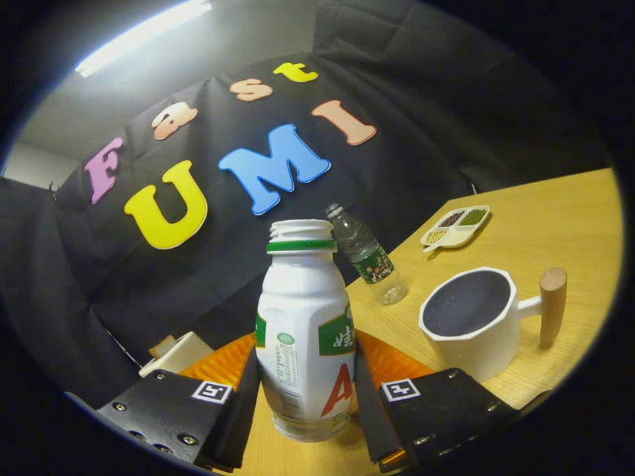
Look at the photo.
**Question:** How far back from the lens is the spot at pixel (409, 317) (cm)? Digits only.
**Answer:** 29

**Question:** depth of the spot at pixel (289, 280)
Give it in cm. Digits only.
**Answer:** 10

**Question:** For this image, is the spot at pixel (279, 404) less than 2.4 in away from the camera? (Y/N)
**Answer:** N.

